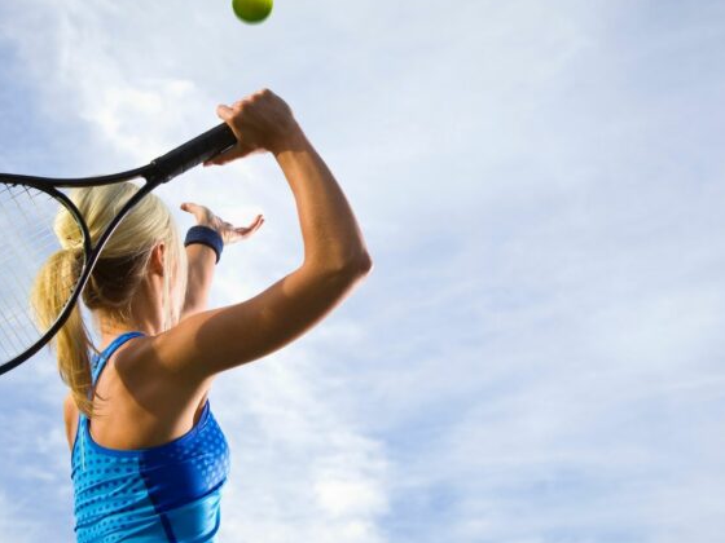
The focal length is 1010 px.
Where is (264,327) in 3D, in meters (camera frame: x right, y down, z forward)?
(-0.30, 0.17, 3.09)

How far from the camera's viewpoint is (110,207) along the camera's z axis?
12.4ft

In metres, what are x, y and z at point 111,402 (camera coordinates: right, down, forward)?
(-0.86, 0.45, 3.44)

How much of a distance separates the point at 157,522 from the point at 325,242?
1.08 metres

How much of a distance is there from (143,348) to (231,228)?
7.39ft

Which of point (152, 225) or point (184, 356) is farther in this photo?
point (152, 225)

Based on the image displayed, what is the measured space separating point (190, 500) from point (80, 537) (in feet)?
1.62

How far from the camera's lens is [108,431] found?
11.3ft

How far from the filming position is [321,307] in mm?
3109

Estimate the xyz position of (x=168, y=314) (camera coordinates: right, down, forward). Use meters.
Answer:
(-0.76, 0.17, 3.93)

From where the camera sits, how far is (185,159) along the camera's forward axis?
3.84 m

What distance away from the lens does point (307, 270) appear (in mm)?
3106

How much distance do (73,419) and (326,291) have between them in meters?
1.48

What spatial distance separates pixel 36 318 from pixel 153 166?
28.8 inches

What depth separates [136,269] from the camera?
3.76 m

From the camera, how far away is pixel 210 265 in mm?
5258

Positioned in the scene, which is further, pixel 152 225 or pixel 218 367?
pixel 152 225

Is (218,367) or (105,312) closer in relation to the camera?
(218,367)

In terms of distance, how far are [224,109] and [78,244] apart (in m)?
0.80

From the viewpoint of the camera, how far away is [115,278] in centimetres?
378

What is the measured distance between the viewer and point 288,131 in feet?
11.2
